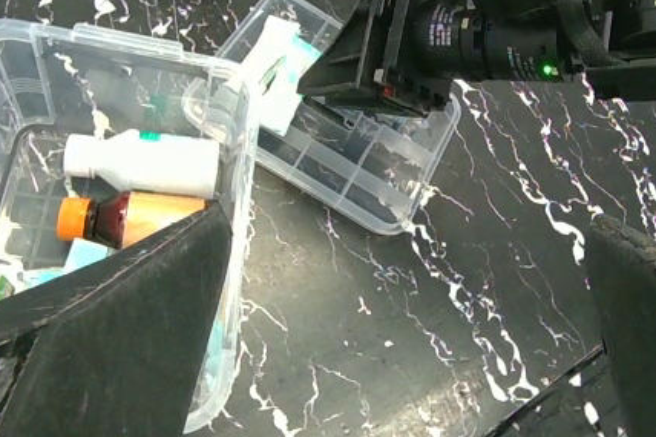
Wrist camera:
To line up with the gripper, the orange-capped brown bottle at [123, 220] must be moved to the right in this image.
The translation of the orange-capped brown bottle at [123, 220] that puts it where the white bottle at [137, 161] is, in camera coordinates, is 1 mm to the right, 37 mm up and 18 mm forward.
